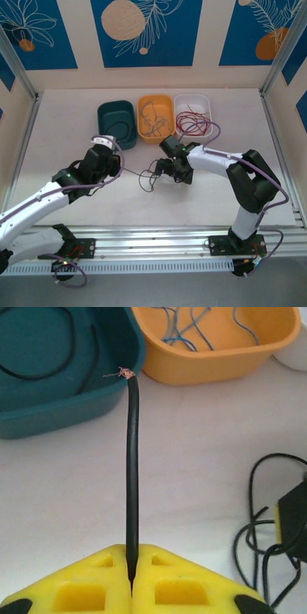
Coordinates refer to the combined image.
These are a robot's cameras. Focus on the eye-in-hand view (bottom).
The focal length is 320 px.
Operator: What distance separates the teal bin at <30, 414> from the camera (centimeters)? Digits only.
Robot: 21.9
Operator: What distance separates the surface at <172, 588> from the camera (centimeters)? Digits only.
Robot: 7.4
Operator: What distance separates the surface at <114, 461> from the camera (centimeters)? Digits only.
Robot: 28.8
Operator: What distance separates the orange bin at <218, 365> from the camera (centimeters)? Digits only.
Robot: 29.3
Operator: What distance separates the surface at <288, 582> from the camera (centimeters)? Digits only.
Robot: 28.5
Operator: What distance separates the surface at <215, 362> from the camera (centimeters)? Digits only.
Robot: 28.5
